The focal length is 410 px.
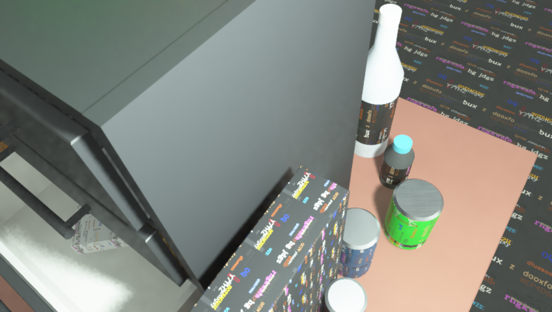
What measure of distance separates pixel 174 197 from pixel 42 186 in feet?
1.48

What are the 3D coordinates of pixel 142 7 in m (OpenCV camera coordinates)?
(-0.083, -0.093, 0.260)

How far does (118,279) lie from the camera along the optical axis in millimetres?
542

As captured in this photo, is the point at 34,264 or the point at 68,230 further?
the point at 34,264

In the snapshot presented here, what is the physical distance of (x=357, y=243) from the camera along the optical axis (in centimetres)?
57.0

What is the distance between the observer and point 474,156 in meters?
0.79

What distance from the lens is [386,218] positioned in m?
0.68

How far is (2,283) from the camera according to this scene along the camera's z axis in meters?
0.70

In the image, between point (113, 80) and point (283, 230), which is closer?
point (113, 80)

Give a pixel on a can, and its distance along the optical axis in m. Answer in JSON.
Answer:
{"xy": [413, 213], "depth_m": 0.604}

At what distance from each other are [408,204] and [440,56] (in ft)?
6.38

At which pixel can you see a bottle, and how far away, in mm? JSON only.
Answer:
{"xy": [380, 86], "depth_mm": 650}

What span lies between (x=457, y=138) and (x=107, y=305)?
0.68m

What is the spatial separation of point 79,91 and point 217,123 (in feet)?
0.30

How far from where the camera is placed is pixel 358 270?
632mm

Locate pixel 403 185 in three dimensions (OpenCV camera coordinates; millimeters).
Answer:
(195, 45, 633)

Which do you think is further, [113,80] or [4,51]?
[4,51]

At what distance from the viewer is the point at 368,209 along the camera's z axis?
735 mm

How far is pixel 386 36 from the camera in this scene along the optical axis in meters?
0.60
